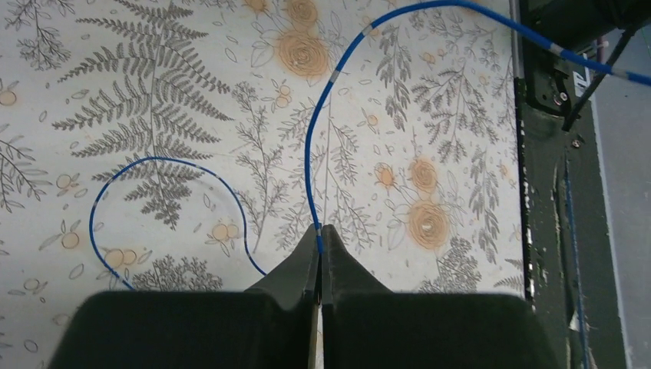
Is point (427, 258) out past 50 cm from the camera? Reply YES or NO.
NO

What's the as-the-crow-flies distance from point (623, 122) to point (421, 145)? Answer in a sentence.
That's roughly 32.8 cm.

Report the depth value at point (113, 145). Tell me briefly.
Roughly 20.0 cm from the viewpoint.

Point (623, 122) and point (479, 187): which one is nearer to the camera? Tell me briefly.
Looks like point (479, 187).

